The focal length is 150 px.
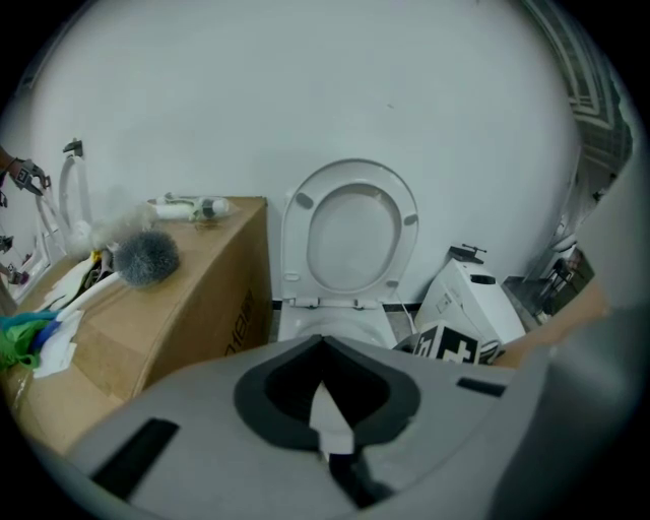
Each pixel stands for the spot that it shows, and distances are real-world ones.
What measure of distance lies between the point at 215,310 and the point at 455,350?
35.8cm

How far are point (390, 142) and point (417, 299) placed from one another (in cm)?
95.2

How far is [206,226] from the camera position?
0.322 m

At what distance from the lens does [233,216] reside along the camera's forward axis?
37.6 centimetres

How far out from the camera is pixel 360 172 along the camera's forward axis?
0.978 feet

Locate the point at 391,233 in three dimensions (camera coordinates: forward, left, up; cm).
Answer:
(38.3, -17.8, 7.1)

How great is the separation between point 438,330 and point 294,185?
0.548 metres

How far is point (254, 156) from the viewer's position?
43.0 centimetres

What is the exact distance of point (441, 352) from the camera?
12.8 cm

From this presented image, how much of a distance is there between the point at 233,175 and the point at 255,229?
0.238 meters

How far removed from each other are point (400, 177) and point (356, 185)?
109mm

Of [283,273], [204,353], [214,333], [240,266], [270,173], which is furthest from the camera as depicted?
[270,173]

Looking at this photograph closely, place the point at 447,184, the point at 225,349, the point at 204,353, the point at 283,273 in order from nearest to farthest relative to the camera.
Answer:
1. the point at 204,353
2. the point at 225,349
3. the point at 283,273
4. the point at 447,184

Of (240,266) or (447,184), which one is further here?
(447,184)

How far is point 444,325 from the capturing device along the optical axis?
0.478 ft

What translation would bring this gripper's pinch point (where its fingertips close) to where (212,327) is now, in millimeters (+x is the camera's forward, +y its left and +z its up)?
(113, 204, -66)

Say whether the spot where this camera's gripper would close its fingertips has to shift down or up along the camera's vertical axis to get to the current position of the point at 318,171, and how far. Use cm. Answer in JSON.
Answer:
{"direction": "up", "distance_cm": 23.8}

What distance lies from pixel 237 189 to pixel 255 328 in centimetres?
50.0

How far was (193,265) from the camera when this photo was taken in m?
0.207

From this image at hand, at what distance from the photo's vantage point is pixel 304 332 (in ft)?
1.525

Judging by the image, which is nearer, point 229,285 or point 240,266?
point 229,285

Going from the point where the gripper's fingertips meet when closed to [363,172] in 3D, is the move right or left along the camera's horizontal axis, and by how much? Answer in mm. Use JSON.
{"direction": "right", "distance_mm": 76}

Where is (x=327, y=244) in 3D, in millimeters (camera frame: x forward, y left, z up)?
(383, -9, 39)

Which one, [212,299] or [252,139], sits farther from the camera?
[252,139]

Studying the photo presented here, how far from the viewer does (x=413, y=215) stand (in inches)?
13.73

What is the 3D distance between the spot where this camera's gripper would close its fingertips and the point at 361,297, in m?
0.392

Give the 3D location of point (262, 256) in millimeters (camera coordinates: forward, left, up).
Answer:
(542, 227, 12)
